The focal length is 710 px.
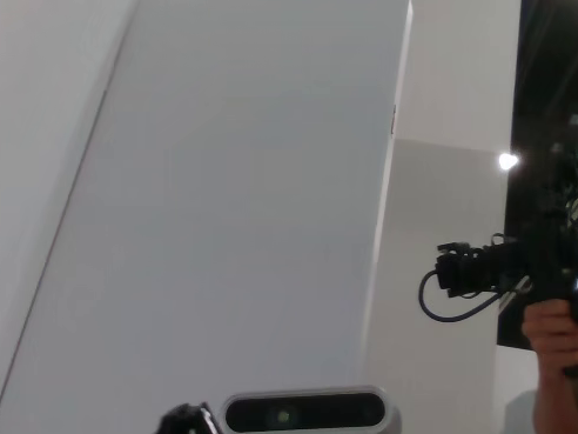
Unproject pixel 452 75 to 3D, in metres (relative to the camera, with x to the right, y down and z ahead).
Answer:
(0.495, -0.427, 2.160)

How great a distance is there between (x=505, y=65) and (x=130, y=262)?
65.57 inches

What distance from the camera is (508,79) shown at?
214.9 centimetres

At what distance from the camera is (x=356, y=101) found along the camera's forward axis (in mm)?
911

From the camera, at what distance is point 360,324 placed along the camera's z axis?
79.1 cm

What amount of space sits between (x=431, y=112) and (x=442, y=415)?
876 mm

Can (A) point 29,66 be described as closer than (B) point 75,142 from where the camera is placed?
Yes

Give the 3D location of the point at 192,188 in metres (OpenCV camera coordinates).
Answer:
(-0.118, -0.034, 0.868)

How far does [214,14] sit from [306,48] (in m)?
0.14

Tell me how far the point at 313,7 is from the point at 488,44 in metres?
1.39

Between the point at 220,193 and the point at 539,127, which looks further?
the point at 539,127

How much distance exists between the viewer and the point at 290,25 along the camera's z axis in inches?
38.07

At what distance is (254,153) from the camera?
34.84 inches

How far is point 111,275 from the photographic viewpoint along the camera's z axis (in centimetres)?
82.5

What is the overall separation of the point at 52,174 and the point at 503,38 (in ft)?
5.78

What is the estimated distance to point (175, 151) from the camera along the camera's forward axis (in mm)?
891

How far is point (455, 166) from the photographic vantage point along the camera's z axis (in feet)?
6.58

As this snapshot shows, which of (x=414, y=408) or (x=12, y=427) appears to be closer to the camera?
(x=12, y=427)

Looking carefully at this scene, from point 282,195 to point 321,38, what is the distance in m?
0.24

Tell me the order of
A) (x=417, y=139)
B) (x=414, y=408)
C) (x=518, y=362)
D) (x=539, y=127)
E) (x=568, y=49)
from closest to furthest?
(x=414, y=408) → (x=417, y=139) → (x=518, y=362) → (x=568, y=49) → (x=539, y=127)

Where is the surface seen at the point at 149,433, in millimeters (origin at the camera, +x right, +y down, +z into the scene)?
(-144, 224, 750)

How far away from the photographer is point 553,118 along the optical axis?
488.1 centimetres

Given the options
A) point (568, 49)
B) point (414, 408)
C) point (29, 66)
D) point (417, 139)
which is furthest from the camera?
point (568, 49)
